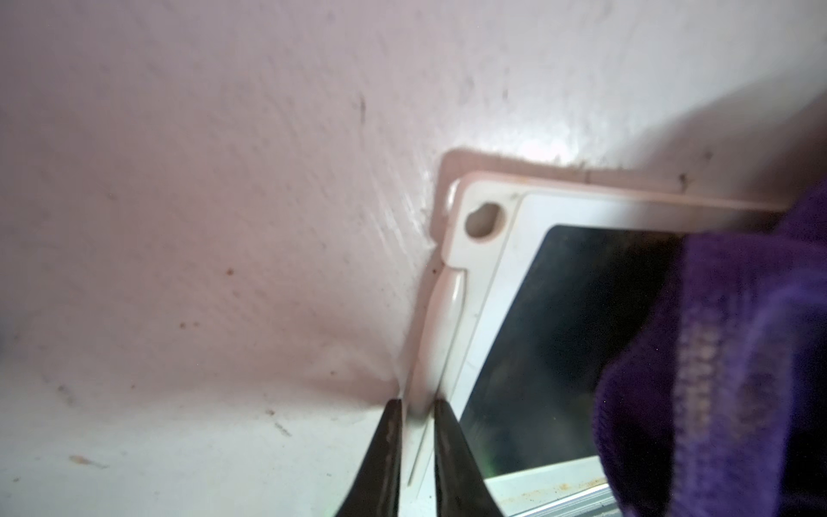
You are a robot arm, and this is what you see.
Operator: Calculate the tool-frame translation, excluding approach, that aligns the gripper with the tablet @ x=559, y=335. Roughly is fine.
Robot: 4 centimeters right, 3 centimeters up
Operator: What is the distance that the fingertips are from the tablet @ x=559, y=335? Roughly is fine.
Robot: About 5 centimeters
